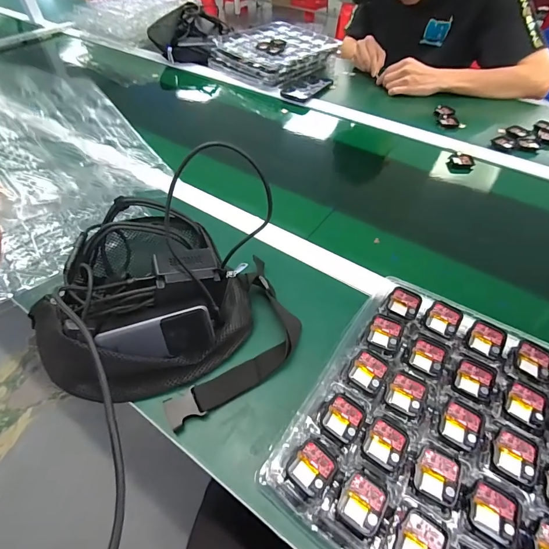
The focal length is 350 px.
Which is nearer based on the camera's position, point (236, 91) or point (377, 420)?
point (377, 420)

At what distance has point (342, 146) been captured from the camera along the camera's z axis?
126.4cm

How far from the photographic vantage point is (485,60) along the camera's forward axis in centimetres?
95.9

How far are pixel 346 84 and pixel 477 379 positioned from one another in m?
0.96

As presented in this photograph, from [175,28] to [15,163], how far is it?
88.1 cm

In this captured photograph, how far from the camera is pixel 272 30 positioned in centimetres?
106.1

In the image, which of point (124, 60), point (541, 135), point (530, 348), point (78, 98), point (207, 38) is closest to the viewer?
point (530, 348)

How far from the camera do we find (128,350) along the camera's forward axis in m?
0.40

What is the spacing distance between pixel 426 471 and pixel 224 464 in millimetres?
200

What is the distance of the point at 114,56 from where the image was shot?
1216 millimetres

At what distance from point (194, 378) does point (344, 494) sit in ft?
0.68

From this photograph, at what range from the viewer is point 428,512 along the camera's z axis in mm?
301

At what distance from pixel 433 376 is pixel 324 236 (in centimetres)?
28.5

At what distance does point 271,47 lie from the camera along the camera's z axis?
0.97m

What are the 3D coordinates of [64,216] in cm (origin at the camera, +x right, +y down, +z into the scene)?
(-35.4, -9.8, 58.5)

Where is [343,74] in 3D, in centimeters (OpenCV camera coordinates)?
(20.8, -59.9, 104.2)

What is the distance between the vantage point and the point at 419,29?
40.97 inches

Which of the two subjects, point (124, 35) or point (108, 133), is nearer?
point (108, 133)

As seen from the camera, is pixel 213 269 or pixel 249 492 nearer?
pixel 249 492

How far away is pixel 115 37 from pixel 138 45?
6.6 cm

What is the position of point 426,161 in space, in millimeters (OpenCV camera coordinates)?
(524, -388, 1198)

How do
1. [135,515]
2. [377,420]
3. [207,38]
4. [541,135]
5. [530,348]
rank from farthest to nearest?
[207,38] > [135,515] > [541,135] > [530,348] > [377,420]

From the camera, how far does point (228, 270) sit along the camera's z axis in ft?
1.59
